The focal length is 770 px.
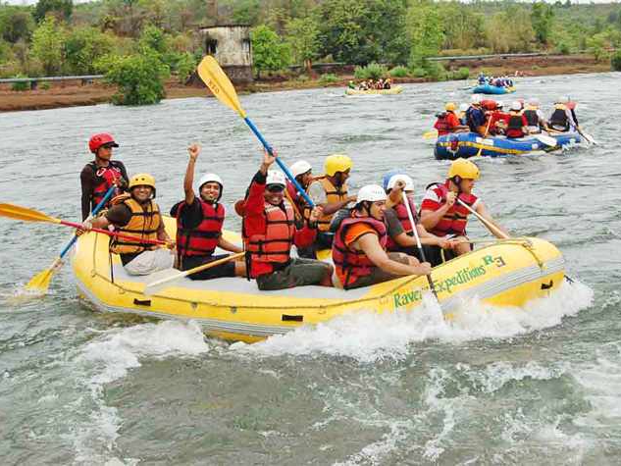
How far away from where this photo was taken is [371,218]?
595 cm

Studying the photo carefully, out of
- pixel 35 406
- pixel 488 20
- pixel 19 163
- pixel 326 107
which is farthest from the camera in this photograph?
pixel 488 20

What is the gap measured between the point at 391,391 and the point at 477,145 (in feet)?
36.0

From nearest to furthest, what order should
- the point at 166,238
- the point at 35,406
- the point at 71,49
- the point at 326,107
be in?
the point at 35,406 < the point at 166,238 < the point at 326,107 < the point at 71,49

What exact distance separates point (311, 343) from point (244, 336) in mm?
624

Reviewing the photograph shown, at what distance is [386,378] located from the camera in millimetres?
5965

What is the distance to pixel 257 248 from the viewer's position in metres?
6.36

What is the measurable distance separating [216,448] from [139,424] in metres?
0.69

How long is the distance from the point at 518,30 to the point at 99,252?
71.3 m

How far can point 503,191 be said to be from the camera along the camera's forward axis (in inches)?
525

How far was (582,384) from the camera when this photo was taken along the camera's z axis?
5747 millimetres

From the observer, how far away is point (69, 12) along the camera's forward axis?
257ft

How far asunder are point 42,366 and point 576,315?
4.78m

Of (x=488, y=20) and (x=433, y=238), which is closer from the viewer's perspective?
(x=433, y=238)

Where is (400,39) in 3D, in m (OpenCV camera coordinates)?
(6.95, -14.87, 59.07)

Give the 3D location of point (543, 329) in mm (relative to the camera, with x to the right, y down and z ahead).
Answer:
(2007, 830, 6626)

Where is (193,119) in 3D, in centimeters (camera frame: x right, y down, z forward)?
(-440, -429, 2893)

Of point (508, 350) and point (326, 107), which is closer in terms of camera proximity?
point (508, 350)

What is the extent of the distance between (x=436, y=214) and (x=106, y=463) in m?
3.50

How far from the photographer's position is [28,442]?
17.6 ft

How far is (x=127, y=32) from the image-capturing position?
2935 inches

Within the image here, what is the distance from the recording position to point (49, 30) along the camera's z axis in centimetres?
5071
